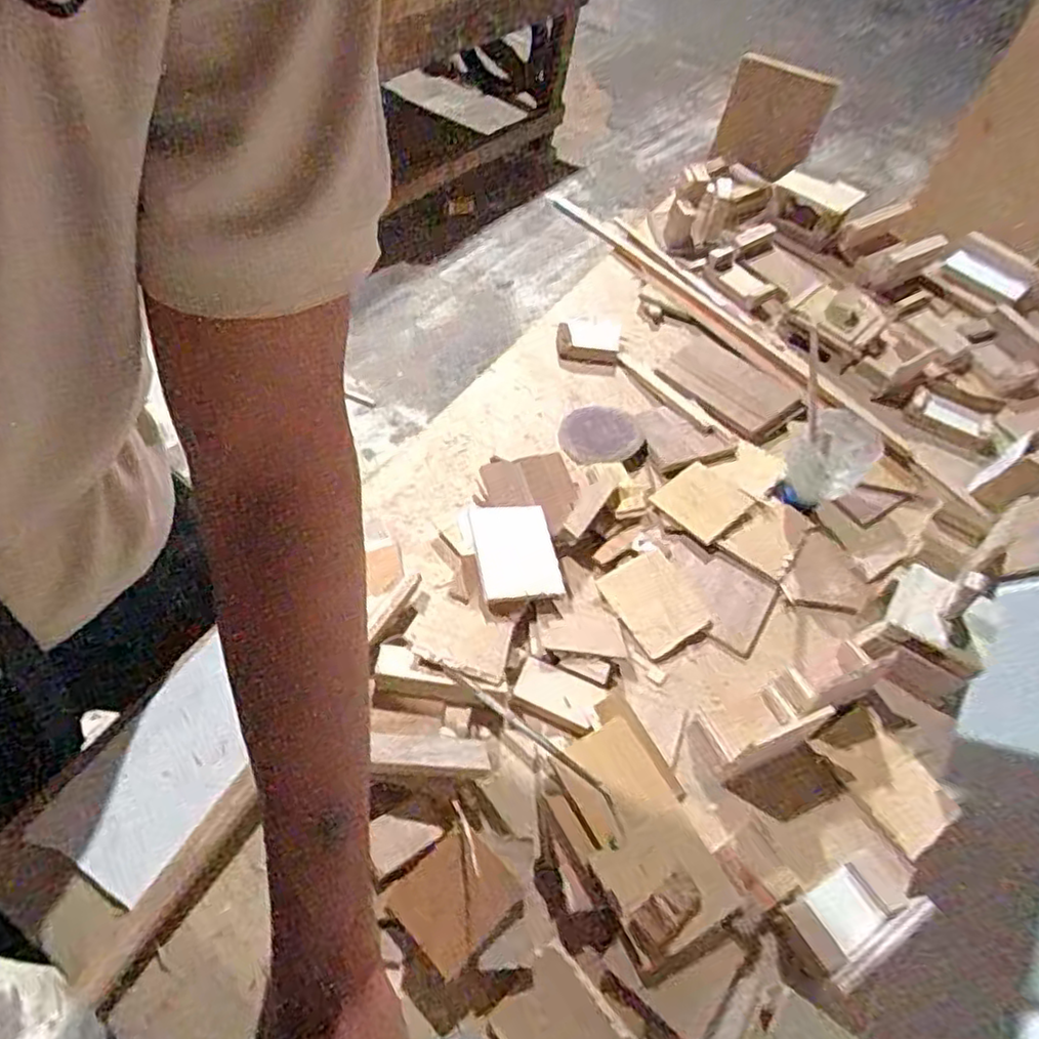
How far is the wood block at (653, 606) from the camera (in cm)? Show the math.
Opposite edges: (624, 560), (685, 646)
Physical size ≈ 9.2 cm
Size in the image = sqrt((685 - 624)^2 + (646 - 560)^2) = 105 px
Focal length ≈ 700 px
Distance from the camera = focal length * physical size / size in the image = 700 * 9.2 / 105 = 61.3 cm
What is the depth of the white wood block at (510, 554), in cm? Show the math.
Opposite edges: (469, 509), (565, 594)
Physical size ≈ 10.9 cm
Size in the image = sqrt((565 - 469)^2 + (594 - 509)^2) = 128 px
Distance from the camera = focal length * physical size / size in the image = 700 * 10.9 / 128 = 59.6 cm
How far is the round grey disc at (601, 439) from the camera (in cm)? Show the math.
Opposite edges: (557, 435), (644, 435)
Physical size ≈ 8.9 cm
Size in the image = 644 - 557 = 87 px
Distance from the camera = focal length * physical size / size in the image = 700 * 8.9 / 87 = 71.6 cm
